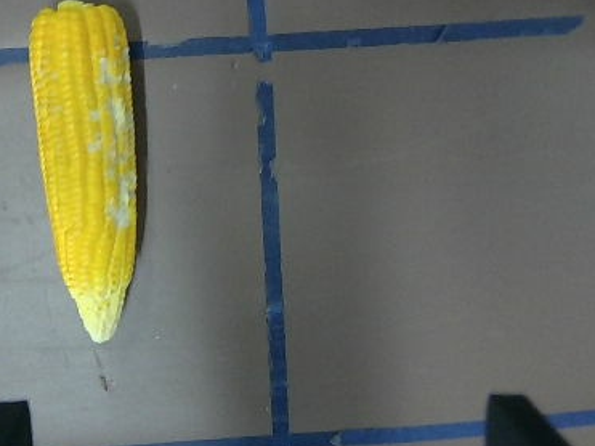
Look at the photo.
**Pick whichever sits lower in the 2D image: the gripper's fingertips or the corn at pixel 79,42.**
the gripper's fingertips

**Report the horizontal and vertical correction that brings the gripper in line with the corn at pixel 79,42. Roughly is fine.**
7 centimetres to the left / 9 centimetres up

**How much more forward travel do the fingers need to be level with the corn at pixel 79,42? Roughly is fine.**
22 centimetres

